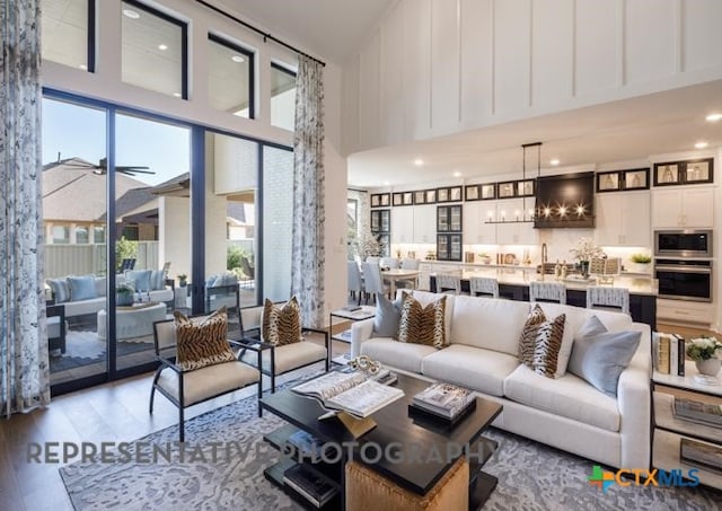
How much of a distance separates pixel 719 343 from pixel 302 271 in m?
4.59

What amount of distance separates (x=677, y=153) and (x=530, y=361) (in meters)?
5.71

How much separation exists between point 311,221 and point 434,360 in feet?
10.7

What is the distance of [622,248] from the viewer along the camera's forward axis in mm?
6988

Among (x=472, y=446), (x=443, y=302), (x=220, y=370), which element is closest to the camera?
(x=472, y=446)

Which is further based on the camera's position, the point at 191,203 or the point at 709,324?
the point at 709,324

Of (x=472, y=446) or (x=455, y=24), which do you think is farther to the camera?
(x=455, y=24)

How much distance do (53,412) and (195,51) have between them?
13.4ft

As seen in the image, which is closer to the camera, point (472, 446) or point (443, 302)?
point (472, 446)

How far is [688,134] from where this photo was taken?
5031mm

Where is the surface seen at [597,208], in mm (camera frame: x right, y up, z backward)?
(4677, 938, -7062)

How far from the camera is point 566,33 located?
406cm

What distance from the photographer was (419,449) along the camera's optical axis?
1729mm

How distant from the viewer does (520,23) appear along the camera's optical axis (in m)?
4.36

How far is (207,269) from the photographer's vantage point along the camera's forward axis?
15.0ft

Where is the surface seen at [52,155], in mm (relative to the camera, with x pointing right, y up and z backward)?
(-2965, 965, -3430)

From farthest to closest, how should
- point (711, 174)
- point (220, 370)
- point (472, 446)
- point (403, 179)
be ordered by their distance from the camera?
1. point (403, 179)
2. point (711, 174)
3. point (220, 370)
4. point (472, 446)

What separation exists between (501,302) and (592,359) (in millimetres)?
1000

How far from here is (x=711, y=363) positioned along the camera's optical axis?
225 centimetres

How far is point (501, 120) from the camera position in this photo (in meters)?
4.51

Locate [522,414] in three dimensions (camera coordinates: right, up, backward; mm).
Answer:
(1168, -1147, -2574)

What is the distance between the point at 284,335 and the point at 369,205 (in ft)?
24.3

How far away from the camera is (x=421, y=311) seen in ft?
11.8
